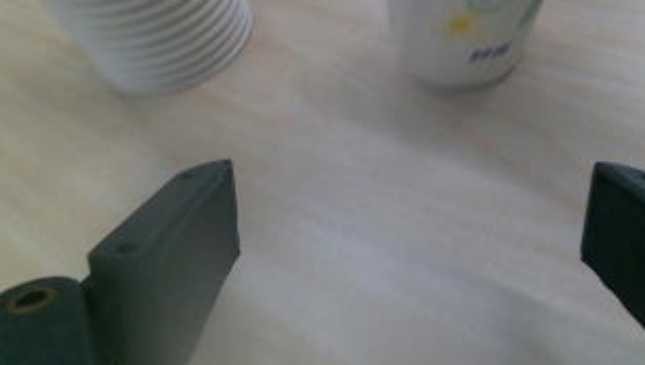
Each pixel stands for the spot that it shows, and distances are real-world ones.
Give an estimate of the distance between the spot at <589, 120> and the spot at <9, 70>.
0.256 meters.
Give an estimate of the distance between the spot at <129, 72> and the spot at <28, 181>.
0.057 meters.
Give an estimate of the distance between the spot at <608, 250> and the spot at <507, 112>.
0.087 meters.
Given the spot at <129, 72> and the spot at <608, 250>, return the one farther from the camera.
The spot at <129, 72>.
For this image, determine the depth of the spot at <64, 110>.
0.207 meters.
